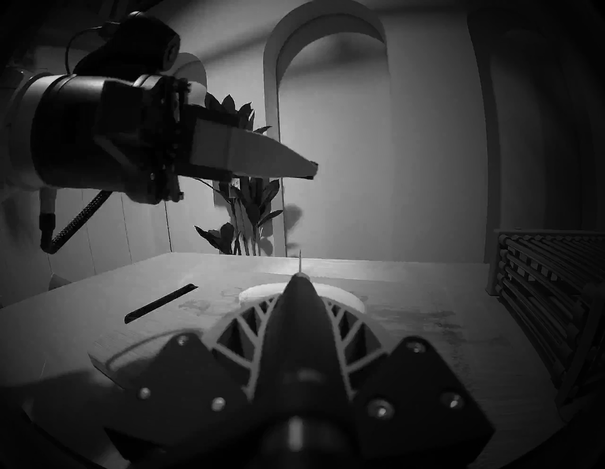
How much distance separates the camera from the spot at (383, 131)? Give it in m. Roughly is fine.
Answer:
approx. 1.4 m
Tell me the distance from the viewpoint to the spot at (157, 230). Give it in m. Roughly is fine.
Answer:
approx. 2.2 m
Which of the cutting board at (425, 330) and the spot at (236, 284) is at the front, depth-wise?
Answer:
the cutting board at (425, 330)
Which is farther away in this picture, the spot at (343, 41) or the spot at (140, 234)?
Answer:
the spot at (140, 234)
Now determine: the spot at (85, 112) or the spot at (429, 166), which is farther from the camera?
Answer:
the spot at (429, 166)
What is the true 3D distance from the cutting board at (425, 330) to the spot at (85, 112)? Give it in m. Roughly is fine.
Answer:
approx. 0.3 m
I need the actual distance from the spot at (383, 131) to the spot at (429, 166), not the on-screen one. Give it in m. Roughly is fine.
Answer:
approx. 0.4 m
